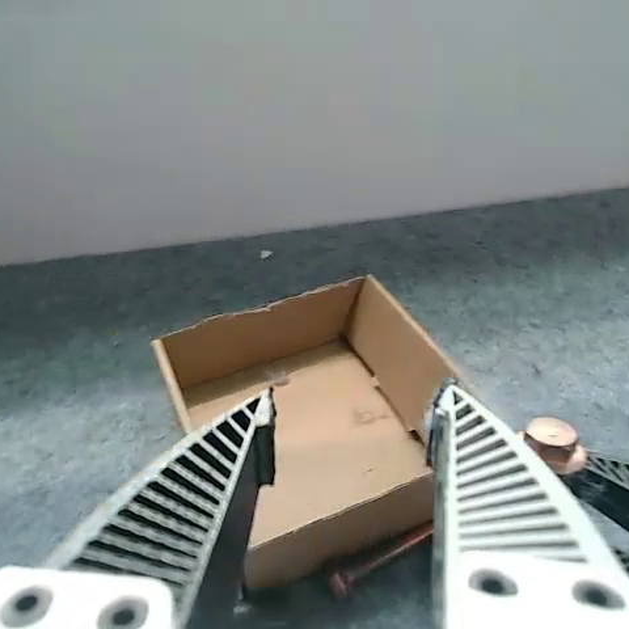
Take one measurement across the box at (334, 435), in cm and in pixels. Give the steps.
Real span ≈ 16.0 cm
Edges: (279, 301), (377, 540)
Span in pixels = √((377 − 279)² + (540 − 301)²) = 258 px
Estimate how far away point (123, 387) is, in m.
0.403
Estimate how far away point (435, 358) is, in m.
0.346
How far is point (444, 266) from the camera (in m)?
0.494
